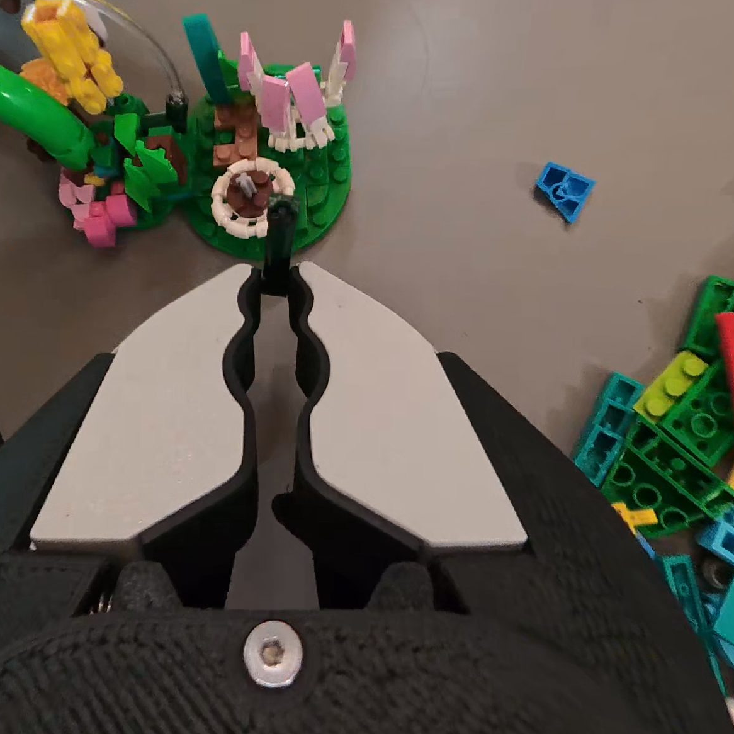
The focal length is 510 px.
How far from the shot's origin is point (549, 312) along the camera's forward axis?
173 mm

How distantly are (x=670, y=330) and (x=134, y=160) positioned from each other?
180mm

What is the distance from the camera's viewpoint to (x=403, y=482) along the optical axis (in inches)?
3.00

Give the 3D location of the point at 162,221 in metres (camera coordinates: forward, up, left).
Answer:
(0.176, 0.056, 0.078)

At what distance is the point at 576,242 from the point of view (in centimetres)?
17.6

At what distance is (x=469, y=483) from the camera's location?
7.8 centimetres

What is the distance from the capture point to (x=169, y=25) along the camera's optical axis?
0.612 ft

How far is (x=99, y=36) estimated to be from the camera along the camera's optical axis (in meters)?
0.157

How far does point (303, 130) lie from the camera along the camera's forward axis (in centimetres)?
16.2

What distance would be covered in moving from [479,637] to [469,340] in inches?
4.81

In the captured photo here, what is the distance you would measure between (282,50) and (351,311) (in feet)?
0.468

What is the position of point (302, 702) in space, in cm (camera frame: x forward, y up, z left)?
(5.1, -3.0, 0.7)

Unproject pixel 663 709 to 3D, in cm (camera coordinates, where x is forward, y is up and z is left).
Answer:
(6.0, -3.2, -2.8)

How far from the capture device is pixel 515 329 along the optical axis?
6.80 inches

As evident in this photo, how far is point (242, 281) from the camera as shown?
111 millimetres
